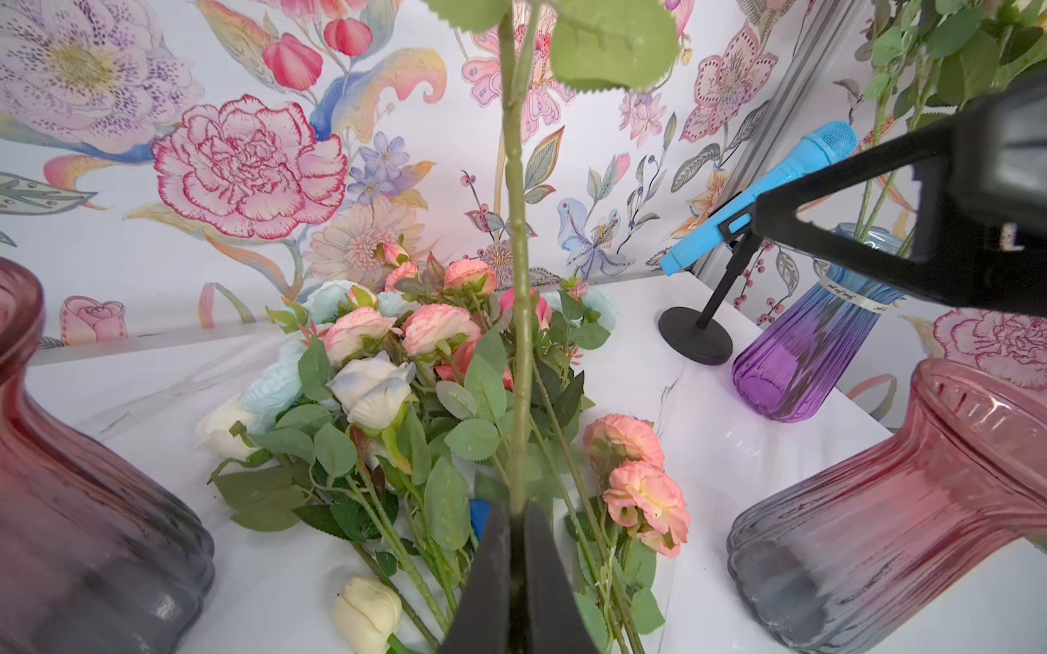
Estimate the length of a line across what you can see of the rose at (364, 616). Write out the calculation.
Real size ≈ 4.0 cm
Edge pixels: (335, 604), (395, 630)
Size in the image = sqrt((395 - 335)^2 + (630 - 604)^2) = 65 px
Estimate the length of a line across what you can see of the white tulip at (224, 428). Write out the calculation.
Real size ≈ 4.2 cm
Edge pixels: (212, 411), (245, 459)
Size in the image = sqrt((245 - 212)^2 + (459 - 411)^2) = 58 px
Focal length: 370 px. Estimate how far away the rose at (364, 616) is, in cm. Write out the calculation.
Depth = focal length * real size / size in the image = 370 * 4.0 / 65 = 22.8 cm
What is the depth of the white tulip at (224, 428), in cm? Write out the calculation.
Depth = focal length * real size / size in the image = 370 * 4.2 / 58 = 26.8 cm
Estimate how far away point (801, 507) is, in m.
0.277
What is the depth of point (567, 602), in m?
0.064
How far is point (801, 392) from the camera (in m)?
0.445
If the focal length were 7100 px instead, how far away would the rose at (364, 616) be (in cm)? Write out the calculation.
Depth = focal length * real size / size in the image = 7100 * 4.0 / 65 = 436.9 cm
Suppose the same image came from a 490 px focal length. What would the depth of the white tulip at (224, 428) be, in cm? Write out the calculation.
Depth = focal length * real size / size in the image = 490 * 4.2 / 58 = 35.5 cm
